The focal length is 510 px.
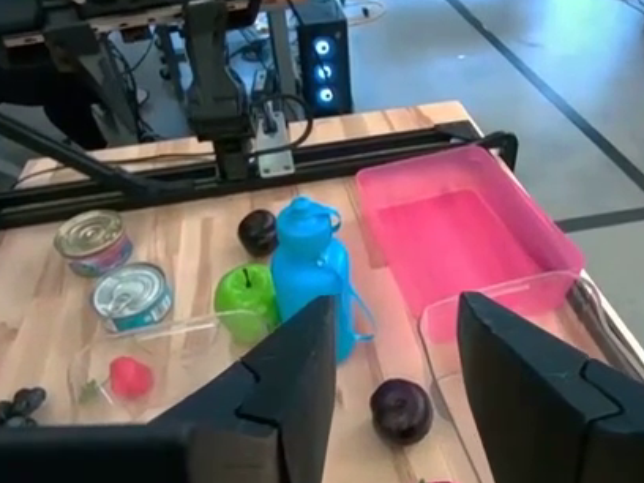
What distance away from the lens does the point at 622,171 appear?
2151mm

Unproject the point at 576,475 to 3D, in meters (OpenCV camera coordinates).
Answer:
(0.030, 0.028, 0.059)

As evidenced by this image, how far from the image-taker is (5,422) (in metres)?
0.476

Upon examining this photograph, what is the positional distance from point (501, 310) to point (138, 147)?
35.48 inches

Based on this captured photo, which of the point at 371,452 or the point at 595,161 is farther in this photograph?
the point at 595,161

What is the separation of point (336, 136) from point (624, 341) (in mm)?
539

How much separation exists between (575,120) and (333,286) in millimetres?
2507

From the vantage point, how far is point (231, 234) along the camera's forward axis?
28.09 inches

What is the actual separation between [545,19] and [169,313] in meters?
3.836

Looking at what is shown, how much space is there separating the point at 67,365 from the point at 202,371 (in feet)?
0.495

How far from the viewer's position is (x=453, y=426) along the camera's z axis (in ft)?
1.553

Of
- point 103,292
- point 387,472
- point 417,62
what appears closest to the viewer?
point 387,472

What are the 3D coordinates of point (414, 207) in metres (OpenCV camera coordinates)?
(0.131, -0.048, 0.719)

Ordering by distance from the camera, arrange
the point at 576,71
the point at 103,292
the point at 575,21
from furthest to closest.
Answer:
1. the point at 575,21
2. the point at 576,71
3. the point at 103,292

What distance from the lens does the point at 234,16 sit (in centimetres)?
41.4

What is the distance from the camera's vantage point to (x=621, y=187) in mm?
2067

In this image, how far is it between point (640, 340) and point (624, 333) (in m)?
1.215

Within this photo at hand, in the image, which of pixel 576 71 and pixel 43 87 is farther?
pixel 576 71

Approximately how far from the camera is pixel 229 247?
0.694m

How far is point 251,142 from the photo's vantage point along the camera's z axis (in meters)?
0.774

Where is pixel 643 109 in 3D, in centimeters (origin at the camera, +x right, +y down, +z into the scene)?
(166.6, -68.4, 252.6)

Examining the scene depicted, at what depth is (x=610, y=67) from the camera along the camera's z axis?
9.568ft

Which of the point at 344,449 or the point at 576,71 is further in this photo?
the point at 576,71
